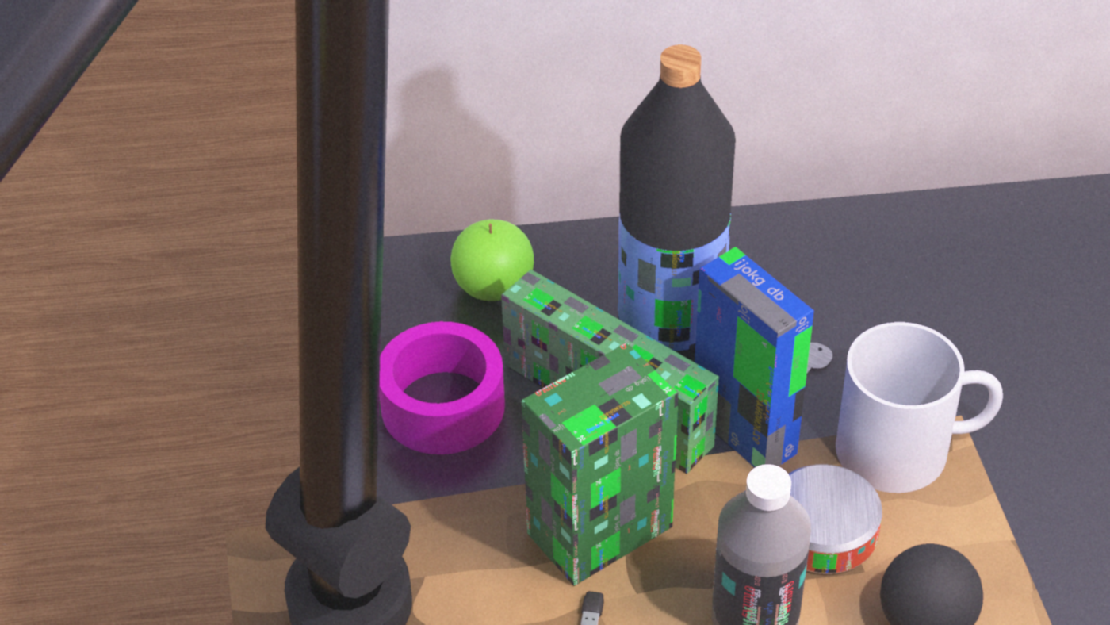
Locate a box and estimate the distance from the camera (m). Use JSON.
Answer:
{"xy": [599, 462], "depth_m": 1.394}

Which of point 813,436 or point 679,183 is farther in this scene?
point 813,436

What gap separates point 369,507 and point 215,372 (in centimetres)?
115.5

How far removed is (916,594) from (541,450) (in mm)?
288

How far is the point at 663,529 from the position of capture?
1.511 m

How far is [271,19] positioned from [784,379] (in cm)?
168.6

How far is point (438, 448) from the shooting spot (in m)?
1.568

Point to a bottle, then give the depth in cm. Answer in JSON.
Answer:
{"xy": [761, 554], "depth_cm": 135.3}

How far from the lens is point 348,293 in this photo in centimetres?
122.3

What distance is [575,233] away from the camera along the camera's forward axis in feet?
5.725

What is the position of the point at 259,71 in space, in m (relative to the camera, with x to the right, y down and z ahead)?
(-0.437, -0.356, 2.885)

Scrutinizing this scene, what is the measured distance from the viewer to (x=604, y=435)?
1376 mm

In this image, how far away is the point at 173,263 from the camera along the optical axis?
8.572 feet

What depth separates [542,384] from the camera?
161.6cm

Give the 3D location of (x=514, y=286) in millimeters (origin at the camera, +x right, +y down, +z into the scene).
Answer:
(-32, -21, 1580)

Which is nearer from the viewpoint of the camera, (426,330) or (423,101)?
(426,330)

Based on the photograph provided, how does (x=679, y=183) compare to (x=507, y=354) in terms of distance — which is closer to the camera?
(x=679, y=183)

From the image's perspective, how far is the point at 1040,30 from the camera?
1.918 metres

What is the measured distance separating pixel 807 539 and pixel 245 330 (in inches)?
51.32
